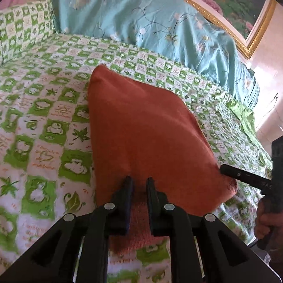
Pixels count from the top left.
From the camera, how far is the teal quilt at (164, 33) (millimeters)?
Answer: Estimated at 432 mm.
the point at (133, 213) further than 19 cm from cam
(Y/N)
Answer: N.
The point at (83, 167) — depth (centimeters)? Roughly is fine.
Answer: 15 cm or so.
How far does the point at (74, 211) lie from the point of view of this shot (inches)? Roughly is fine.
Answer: It's about 4 in away.
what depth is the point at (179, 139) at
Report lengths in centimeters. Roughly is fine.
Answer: Depth: 19 cm.
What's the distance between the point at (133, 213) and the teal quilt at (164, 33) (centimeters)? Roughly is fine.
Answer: Straight line: 63 cm.
